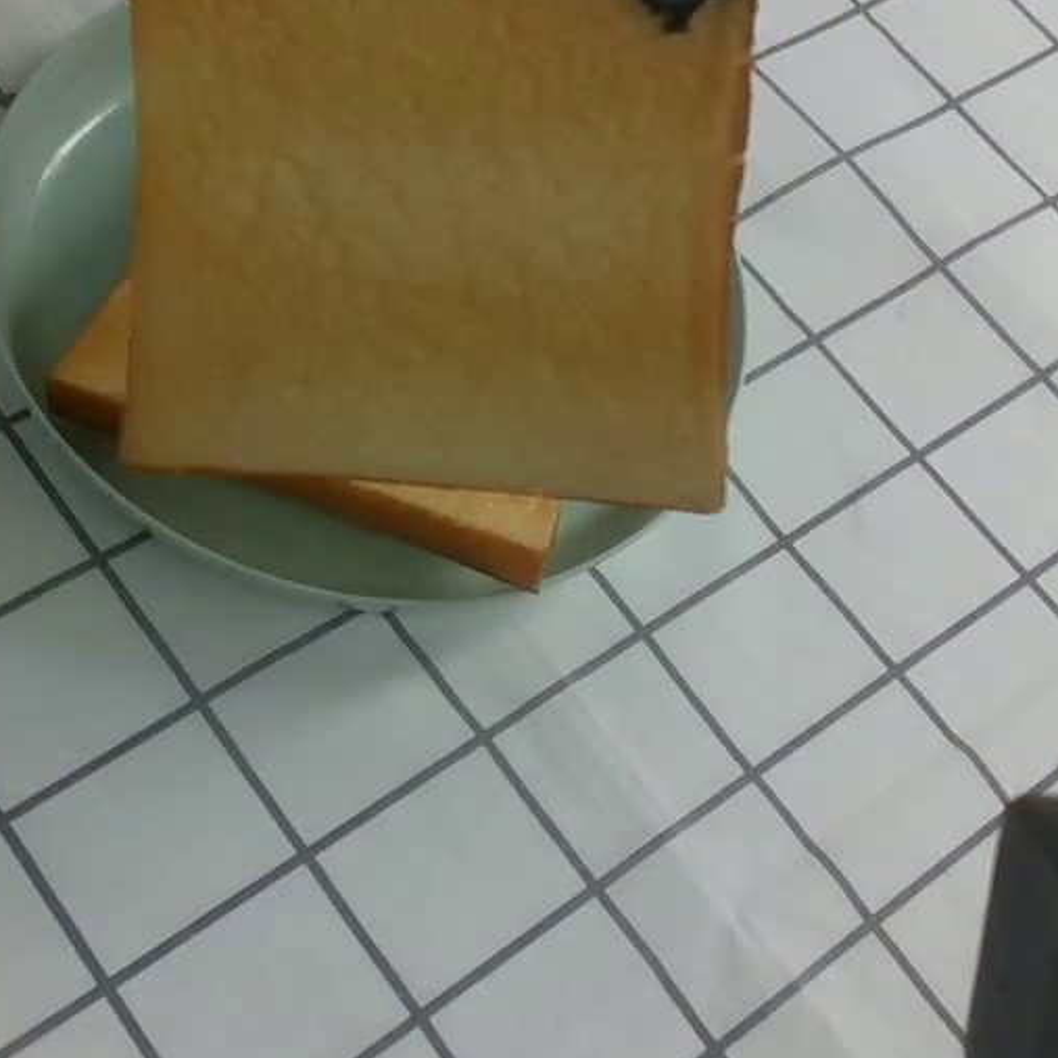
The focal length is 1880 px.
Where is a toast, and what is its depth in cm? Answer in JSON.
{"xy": [435, 134], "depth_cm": 32.7}
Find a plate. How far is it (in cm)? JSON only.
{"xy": [55, 213], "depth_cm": 45.5}
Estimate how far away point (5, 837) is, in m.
0.38
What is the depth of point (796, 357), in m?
0.49
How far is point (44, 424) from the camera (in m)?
0.41
